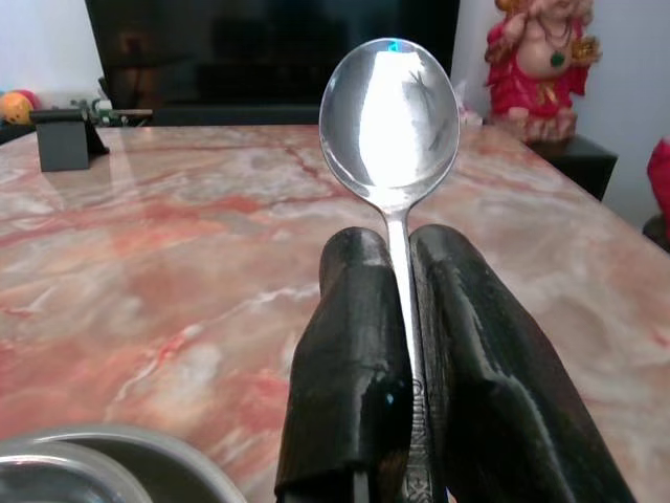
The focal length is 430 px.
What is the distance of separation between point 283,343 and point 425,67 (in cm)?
20.2

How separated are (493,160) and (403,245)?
1.837 feet

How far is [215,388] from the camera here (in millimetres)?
248

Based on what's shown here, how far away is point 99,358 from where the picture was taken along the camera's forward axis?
27.1 cm

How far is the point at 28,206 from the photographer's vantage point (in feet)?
1.589

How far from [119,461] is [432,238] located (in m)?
0.152

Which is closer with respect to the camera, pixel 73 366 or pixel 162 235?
pixel 73 366

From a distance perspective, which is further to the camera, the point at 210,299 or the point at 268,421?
the point at 210,299

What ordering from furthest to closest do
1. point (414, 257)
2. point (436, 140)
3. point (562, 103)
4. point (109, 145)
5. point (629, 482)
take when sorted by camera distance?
point (562, 103), point (109, 145), point (629, 482), point (436, 140), point (414, 257)

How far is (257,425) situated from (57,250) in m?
0.290

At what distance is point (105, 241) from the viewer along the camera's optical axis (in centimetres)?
40.9

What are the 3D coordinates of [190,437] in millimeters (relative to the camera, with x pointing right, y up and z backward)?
(-75, -100, -219)

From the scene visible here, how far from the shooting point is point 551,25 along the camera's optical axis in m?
1.182

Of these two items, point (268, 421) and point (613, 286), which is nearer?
point (268, 421)

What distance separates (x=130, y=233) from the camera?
42.3 cm

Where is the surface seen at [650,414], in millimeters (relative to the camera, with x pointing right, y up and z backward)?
(173, -92, -230)

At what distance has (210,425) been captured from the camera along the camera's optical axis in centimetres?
22.6

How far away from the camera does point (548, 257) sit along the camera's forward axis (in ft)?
1.230

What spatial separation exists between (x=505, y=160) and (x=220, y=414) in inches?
21.14

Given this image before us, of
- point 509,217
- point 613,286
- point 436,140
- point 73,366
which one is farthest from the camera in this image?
point 509,217

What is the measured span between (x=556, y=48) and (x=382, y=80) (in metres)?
1.322

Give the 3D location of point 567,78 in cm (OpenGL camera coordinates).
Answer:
(69.9, 50.0, -125.5)

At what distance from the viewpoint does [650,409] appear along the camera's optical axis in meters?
0.232
